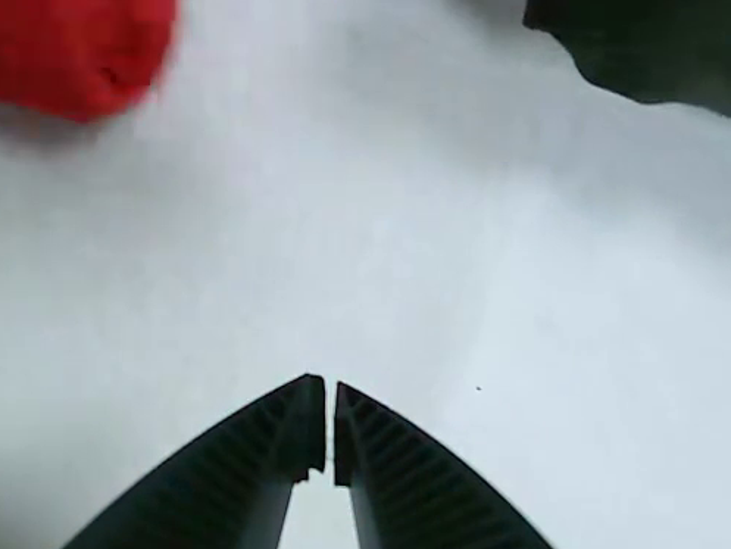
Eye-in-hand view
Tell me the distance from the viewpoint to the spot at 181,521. 89 mm
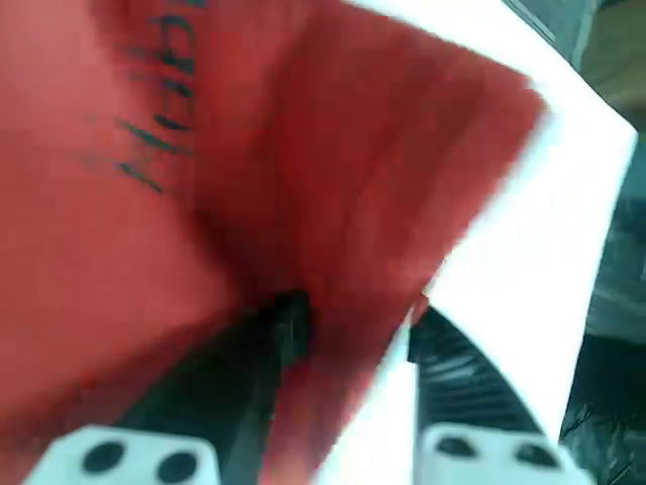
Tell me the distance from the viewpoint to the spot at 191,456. 74 mm
